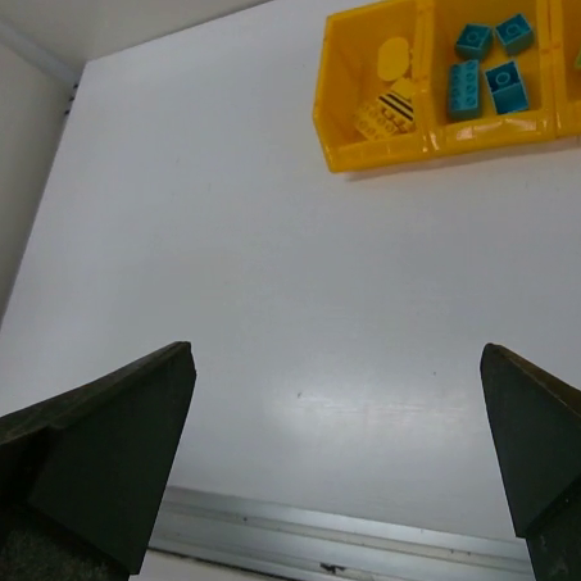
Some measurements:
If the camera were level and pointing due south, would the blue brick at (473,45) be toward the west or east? west
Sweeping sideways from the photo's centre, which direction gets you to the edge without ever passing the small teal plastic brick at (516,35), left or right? left
